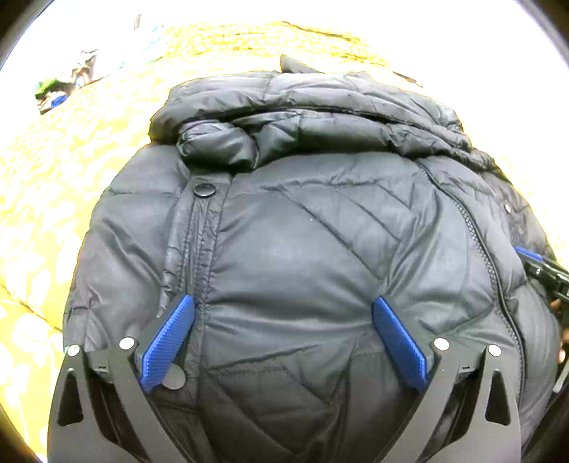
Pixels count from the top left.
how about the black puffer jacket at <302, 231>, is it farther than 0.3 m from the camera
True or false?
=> False.
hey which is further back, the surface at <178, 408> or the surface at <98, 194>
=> The surface at <98, 194>.
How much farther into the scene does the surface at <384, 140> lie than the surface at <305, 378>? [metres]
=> 0.074 m.
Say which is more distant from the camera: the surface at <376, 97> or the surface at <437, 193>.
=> The surface at <376, 97>.
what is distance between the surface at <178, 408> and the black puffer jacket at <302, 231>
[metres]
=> 0.116 m.
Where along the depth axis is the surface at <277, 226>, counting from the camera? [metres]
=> 0.124 m.
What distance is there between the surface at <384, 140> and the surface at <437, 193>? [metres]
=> 0.064 m.
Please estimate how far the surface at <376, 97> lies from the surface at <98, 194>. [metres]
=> 0.292 m.
